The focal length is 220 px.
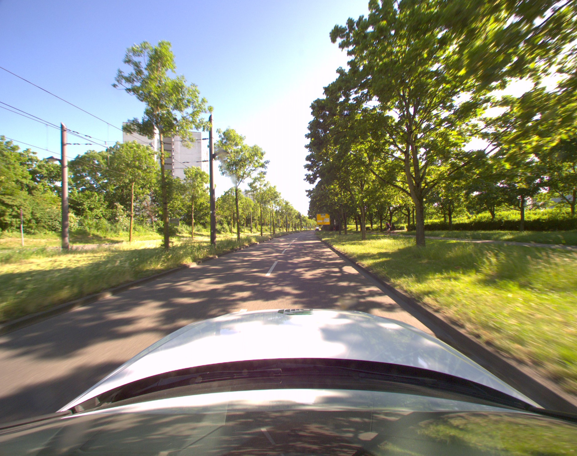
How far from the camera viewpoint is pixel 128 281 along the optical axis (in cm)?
577

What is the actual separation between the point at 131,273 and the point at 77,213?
106 feet

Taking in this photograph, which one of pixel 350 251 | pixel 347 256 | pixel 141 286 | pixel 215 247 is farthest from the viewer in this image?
pixel 215 247

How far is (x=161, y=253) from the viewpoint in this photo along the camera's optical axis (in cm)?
861

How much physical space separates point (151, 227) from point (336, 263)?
131ft

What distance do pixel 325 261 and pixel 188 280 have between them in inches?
223

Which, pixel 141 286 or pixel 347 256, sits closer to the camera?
pixel 141 286

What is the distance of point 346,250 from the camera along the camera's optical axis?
1217cm

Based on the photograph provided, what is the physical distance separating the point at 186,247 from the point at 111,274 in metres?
4.24

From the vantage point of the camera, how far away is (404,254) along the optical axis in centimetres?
971

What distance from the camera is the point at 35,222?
22.2m

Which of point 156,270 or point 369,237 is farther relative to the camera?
point 369,237

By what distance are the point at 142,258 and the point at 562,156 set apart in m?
28.9

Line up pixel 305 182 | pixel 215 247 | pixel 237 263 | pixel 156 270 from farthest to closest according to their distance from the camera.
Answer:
1. pixel 305 182
2. pixel 215 247
3. pixel 237 263
4. pixel 156 270

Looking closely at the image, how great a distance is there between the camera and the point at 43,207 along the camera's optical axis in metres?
23.5

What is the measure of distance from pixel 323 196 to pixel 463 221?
23.4m

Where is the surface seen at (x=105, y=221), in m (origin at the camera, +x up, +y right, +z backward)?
(0.72, -26.24, -30.33)

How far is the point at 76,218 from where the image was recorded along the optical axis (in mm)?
26619

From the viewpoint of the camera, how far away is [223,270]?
25.9 ft

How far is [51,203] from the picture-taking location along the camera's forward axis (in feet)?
83.9

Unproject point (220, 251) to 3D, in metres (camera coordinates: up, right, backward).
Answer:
(-1.40, -4.22, -12.66)

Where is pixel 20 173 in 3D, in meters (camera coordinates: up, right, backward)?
(6.26, -32.43, -25.73)

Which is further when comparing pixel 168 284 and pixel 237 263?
pixel 237 263
